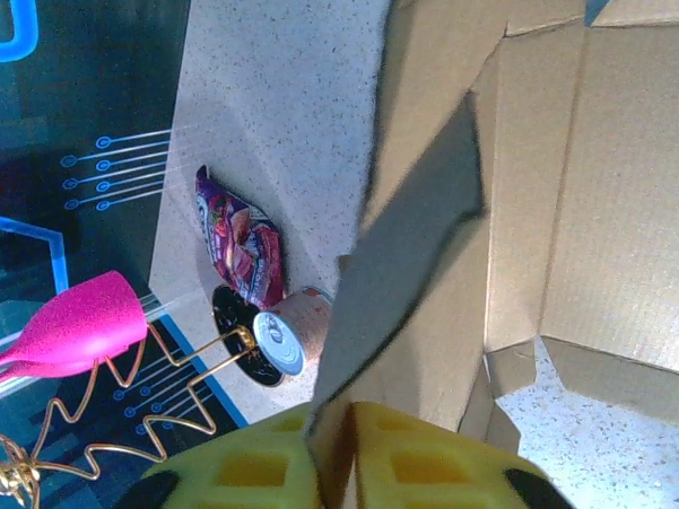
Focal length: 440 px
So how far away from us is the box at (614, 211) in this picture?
23.7 cm
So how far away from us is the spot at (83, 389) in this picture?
74.0 cm
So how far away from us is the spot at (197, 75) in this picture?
48.1 cm
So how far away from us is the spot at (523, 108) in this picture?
22.7 cm
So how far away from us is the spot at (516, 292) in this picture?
27.7 cm
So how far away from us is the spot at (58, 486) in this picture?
65.4 cm
